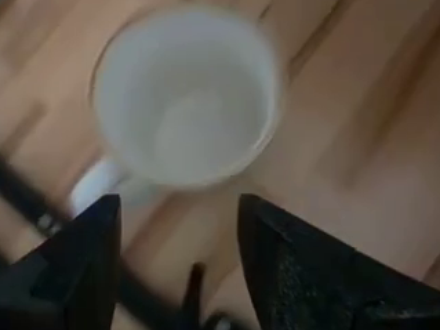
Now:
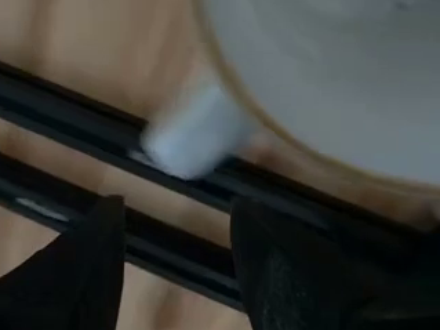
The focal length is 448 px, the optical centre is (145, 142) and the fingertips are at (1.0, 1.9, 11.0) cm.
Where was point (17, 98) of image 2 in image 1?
out of view
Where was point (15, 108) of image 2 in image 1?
out of view
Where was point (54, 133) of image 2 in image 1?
[0, 193]
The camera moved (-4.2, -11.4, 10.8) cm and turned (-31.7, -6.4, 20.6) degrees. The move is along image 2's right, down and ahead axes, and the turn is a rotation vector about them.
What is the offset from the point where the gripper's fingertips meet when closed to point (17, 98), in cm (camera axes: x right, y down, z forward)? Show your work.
Same point in image 1: out of view, so can't triangulate
Depth: about 22.7 cm
Right of the camera = (x - centre x) * depth / focal length = (17 - 145) * 22.7 / 448 = -6.5 cm
Down from the camera = (y - centre y) * depth / focal length = (98 - 142) * 22.7 / 448 = -2.2 cm
Offset = (right, down, depth) - fingertips = (-6.5, -2.2, 22.7) - (1.0, 1.9, 11.0) = (-7.5, -4.1, 11.7) cm
Between the fingers? no
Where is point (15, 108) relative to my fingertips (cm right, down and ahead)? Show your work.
Same point in image 1: out of view, so can't triangulate
Depth: about 22.8 cm
Right of the camera = (x - centre x) * depth / focal length = (15 - 145) * 22.8 / 448 = -6.6 cm
Down from the camera = (y - centre y) * depth / focal length = (108 - 142) * 22.8 / 448 = -1.7 cm
Offset = (right, down, depth) - fingertips = (-6.6, -1.7, 22.8) - (1.0, 1.9, 11.0) = (-7.6, -3.6, 11.8) cm
Between the fingers? no
